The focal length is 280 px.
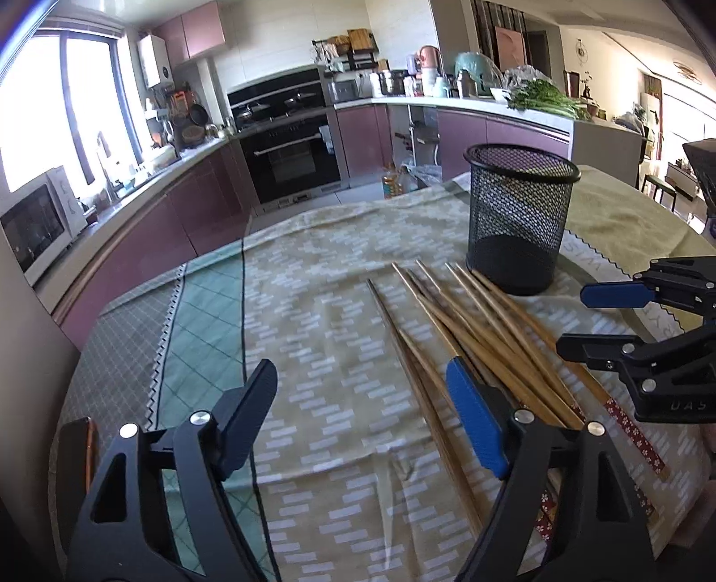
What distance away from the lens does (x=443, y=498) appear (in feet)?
0.32

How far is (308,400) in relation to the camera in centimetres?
15.3

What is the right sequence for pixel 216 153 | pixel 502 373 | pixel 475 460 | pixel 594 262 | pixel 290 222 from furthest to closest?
pixel 216 153
pixel 290 222
pixel 594 262
pixel 502 373
pixel 475 460

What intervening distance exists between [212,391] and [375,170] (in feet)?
8.06

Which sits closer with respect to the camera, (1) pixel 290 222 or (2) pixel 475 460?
(2) pixel 475 460

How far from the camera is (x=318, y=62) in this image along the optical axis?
1.95 meters

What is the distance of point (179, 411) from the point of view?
0.15 metres

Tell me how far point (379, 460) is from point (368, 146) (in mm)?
2435

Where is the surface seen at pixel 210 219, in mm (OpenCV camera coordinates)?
(-763, -357, 1219)

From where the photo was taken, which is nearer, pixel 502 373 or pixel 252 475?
pixel 252 475

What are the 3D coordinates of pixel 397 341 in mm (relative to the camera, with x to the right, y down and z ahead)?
(24, 34, 177)

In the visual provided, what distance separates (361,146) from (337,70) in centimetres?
89.9

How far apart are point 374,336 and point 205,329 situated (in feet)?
0.49

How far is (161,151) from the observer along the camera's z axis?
136.5 centimetres

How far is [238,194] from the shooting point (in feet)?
6.55

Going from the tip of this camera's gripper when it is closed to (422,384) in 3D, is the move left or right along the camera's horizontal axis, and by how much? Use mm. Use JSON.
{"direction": "right", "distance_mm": 36}

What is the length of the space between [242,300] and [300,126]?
2167 mm

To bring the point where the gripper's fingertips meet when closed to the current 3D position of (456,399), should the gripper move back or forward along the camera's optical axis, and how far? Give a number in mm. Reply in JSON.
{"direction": "back", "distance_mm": 34}

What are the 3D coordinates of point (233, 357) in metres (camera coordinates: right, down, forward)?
(-0.094, 0.050, 0.186)

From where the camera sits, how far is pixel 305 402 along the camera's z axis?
5.99 inches

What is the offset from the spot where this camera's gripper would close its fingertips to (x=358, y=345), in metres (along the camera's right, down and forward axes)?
(-0.001, 0.002, 0.048)

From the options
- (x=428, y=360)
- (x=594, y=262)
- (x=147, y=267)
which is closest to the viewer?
(x=428, y=360)

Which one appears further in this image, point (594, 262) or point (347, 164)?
point (347, 164)

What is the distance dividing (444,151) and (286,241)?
1.30m

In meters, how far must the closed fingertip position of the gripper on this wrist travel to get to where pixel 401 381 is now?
0.04

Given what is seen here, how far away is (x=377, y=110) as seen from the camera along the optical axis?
1943 millimetres

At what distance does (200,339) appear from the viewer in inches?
8.07
